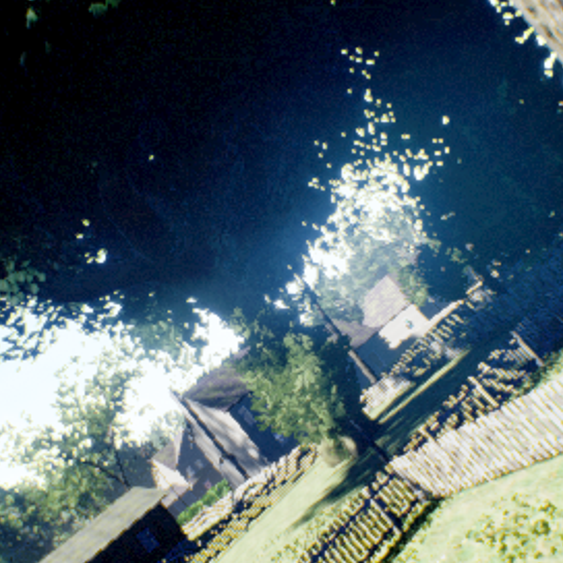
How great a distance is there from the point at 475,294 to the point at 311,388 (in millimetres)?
31594

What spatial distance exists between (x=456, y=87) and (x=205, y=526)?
4484 cm

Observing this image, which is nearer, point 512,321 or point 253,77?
point 253,77

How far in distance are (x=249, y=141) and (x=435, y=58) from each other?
9.49 m

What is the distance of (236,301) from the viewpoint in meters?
33.6

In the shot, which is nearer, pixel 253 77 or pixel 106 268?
pixel 253 77

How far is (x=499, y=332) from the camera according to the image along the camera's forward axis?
33.4 metres

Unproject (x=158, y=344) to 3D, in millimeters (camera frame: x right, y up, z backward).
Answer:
(-7531, -3891, -39447)

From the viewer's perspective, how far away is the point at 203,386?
65822 mm

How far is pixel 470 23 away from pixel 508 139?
216 inches

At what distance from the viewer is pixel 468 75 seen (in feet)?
101

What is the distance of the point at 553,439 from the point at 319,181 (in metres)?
35.7

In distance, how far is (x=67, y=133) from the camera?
25.7m

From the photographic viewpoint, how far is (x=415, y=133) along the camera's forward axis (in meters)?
36.5

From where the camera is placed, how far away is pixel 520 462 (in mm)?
13810

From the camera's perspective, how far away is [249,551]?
95.3 feet

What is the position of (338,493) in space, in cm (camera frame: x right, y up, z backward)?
(222, -861, -2652)

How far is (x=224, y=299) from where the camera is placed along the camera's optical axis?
110 feet

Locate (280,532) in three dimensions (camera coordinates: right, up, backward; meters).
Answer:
(-0.12, -10.63, -27.45)

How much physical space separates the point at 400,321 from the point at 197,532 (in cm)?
3455
